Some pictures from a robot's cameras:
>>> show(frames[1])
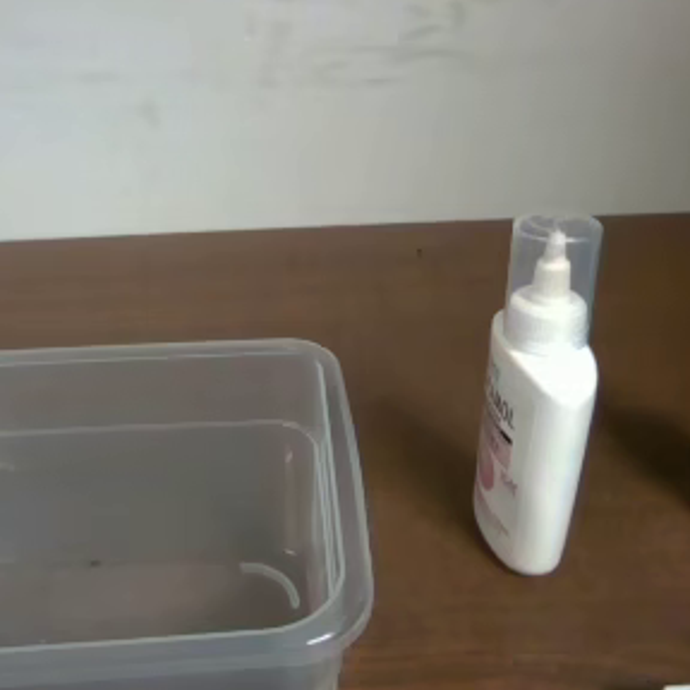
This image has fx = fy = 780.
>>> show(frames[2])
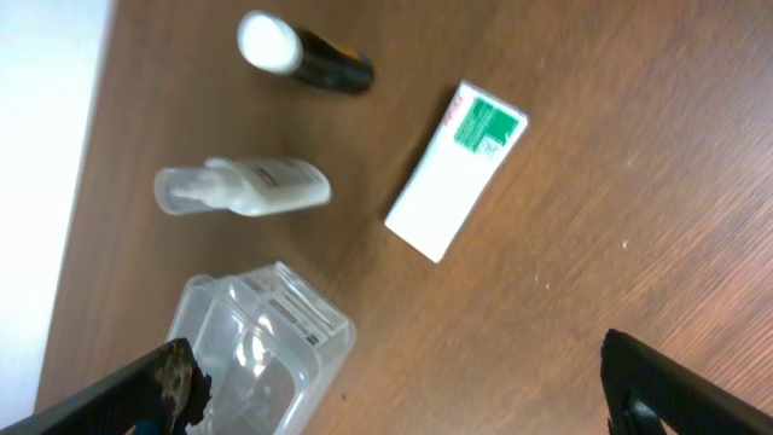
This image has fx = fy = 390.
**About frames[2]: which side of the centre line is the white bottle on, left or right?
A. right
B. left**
B

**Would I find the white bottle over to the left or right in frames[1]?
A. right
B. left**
A

